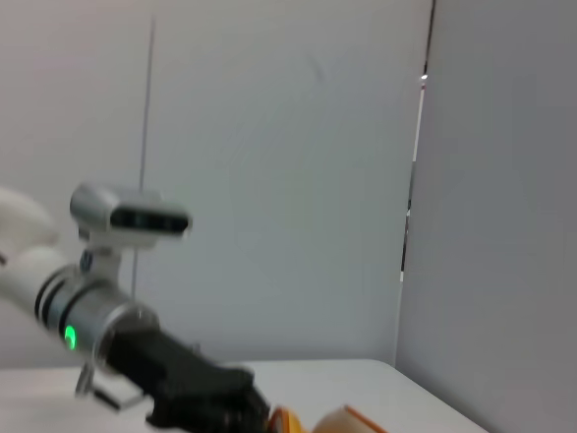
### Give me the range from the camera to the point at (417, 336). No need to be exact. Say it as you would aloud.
ninety-one centimetres

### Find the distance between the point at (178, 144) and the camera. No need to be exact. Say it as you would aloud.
eighty-two centimetres

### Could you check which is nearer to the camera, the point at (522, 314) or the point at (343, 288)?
the point at (522, 314)

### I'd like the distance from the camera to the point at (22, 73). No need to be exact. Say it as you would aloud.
seventy-five centimetres

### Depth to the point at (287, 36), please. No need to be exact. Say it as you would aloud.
eighty-five centimetres

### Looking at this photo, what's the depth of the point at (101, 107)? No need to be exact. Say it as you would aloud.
seventy-nine centimetres

